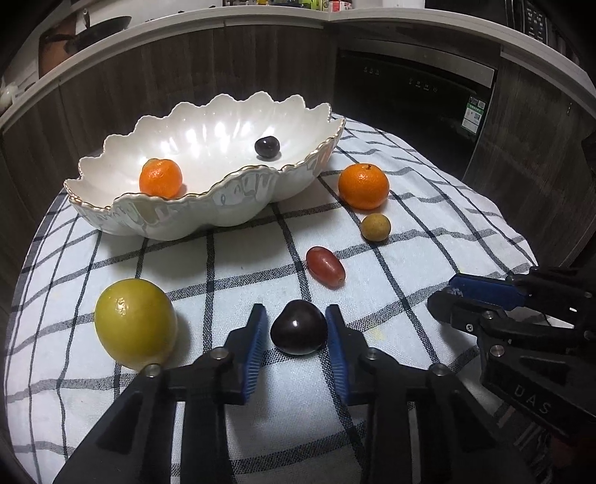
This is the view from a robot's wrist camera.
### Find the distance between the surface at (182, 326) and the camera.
12.0cm.

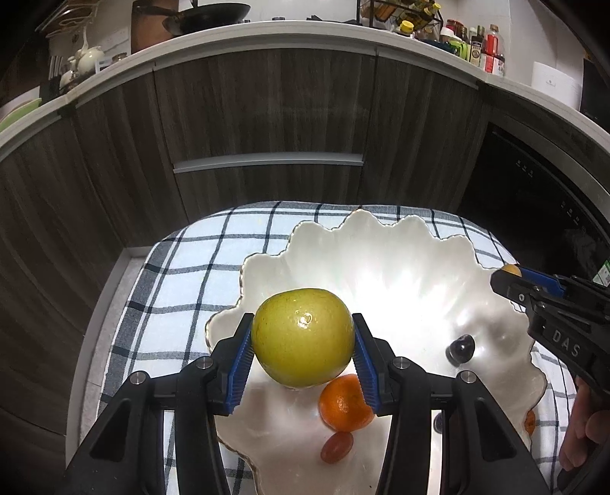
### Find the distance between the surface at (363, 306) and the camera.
22.7cm.

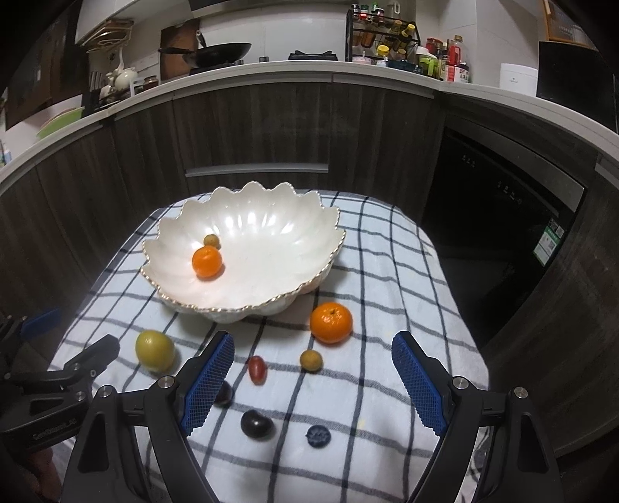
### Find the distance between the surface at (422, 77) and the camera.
53.3cm.

